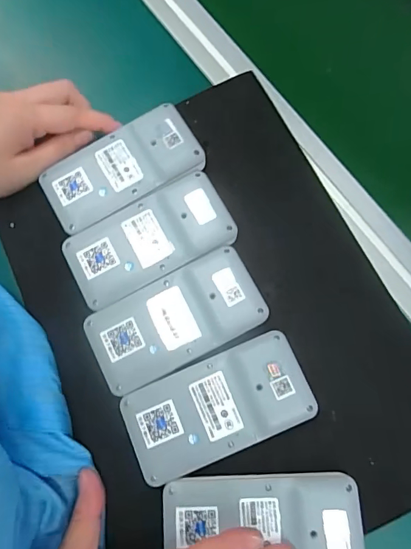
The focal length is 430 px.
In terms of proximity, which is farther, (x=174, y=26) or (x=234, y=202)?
(x=174, y=26)

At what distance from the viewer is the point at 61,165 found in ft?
1.129

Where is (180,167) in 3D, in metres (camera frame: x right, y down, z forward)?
(-0.019, -0.082, 0.333)

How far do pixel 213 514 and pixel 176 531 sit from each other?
2.5cm

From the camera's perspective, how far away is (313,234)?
33.2 cm

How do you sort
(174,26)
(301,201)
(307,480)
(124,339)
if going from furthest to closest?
1. (174,26)
2. (301,201)
3. (124,339)
4. (307,480)

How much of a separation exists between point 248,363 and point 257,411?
0.103 ft

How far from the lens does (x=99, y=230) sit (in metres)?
0.328

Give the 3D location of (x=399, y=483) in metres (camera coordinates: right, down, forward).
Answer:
(0.126, 0.136, 0.281)

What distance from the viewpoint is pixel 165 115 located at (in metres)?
0.342

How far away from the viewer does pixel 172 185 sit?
0.328 meters

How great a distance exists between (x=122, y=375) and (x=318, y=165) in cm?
22.4

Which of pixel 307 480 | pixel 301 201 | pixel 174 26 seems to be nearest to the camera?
pixel 307 480

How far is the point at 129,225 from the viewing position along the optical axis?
0.327m

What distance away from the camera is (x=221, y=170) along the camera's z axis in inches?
13.89

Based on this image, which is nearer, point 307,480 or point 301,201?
point 307,480

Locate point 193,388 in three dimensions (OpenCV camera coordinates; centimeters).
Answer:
(-0.8, 7.7, 29.3)

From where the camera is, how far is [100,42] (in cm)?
55.8

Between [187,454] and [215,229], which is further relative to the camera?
[215,229]

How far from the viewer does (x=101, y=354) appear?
305mm

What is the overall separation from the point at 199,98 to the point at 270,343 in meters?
0.216

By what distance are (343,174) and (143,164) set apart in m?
0.162

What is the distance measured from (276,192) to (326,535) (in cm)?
23.9
